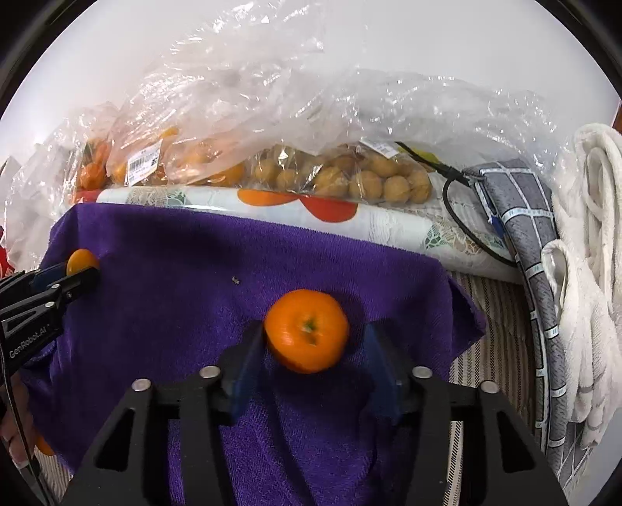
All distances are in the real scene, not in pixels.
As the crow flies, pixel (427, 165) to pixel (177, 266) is 22.1 centimeters.
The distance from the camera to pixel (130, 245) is 14.8 centimeters.
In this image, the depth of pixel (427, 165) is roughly 18.7 centimeters.
